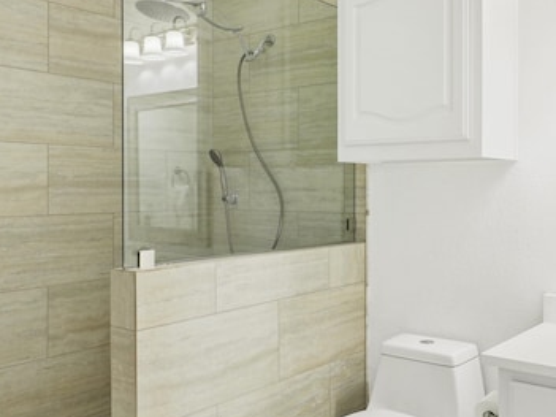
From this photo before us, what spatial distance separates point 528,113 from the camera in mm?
2169

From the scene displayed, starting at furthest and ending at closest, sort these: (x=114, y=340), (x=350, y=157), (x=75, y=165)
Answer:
1. (x=75, y=165)
2. (x=350, y=157)
3. (x=114, y=340)

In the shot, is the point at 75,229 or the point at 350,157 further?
the point at 75,229

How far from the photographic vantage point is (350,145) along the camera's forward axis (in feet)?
7.55

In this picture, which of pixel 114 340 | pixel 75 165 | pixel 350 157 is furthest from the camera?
pixel 75 165

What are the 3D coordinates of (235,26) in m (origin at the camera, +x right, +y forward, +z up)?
(-0.15, 2.19, 0.64)

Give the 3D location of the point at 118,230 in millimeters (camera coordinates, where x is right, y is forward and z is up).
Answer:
(-722, 2953, -99)

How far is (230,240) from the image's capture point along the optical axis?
217 centimetres

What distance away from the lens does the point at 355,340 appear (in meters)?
2.66

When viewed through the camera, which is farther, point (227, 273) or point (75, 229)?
point (75, 229)

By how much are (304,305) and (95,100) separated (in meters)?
1.31

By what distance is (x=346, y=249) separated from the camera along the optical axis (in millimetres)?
2599

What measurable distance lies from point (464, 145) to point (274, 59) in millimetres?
796

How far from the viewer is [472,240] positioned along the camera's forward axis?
2346 mm

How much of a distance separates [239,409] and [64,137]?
1.36 meters

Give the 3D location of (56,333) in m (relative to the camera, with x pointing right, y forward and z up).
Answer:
(-0.91, 2.72, -0.52)

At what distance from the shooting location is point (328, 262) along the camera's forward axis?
2.52 m

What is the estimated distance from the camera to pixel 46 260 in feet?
8.81

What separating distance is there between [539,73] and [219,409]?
5.25 feet

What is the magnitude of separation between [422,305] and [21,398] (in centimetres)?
164

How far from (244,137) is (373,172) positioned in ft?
2.20

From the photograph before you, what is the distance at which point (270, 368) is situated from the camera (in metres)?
2.28

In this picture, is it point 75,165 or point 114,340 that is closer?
point 114,340
